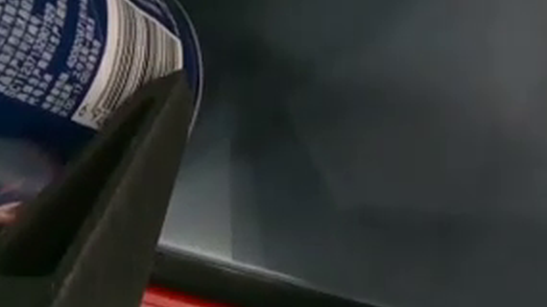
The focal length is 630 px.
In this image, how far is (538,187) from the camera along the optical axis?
13.2cm

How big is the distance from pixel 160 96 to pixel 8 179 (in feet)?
0.092

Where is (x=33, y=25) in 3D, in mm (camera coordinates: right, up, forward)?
(-34, 19, 98)

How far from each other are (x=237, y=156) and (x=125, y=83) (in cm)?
3.6

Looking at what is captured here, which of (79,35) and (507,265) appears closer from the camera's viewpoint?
(79,35)

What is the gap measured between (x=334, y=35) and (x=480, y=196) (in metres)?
0.051

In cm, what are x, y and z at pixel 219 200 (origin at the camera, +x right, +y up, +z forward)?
(-1.2, -1.1, 15.0)

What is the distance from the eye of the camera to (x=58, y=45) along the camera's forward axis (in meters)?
0.104

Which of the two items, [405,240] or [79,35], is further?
[405,240]

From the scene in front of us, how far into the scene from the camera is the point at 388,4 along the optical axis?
14.5 centimetres

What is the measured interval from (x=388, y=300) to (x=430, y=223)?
0.75 inches

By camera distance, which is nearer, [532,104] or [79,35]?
[79,35]

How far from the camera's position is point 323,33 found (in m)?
0.149

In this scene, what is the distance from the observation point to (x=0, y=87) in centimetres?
9.7

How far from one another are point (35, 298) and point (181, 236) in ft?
0.241

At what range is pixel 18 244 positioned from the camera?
87mm

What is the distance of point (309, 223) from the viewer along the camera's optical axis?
0.143 m

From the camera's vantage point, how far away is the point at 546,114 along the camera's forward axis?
0.133 meters

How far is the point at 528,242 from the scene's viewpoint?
0.431 feet

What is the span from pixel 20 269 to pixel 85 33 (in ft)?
0.139

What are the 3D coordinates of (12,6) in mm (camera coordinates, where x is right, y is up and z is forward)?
(-35, 21, 93)
